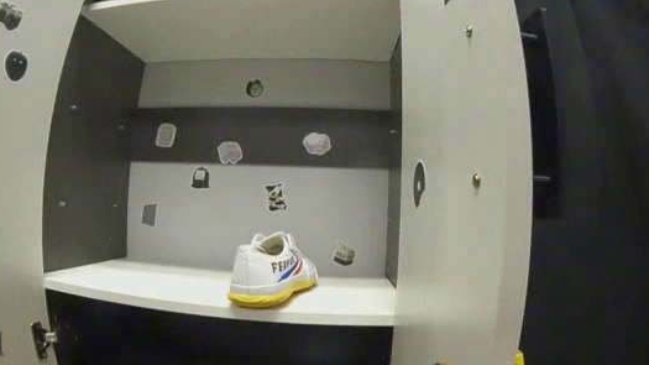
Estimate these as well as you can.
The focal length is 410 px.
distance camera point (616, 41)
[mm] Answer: Approximately 832 mm
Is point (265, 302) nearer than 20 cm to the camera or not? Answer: Nope
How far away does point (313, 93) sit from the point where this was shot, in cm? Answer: Approximately 73.7 cm
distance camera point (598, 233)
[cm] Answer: Approximately 84.7 cm
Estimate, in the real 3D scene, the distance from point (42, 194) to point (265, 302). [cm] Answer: Approximately 35.6 cm
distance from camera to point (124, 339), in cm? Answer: Approximately 66.0 cm
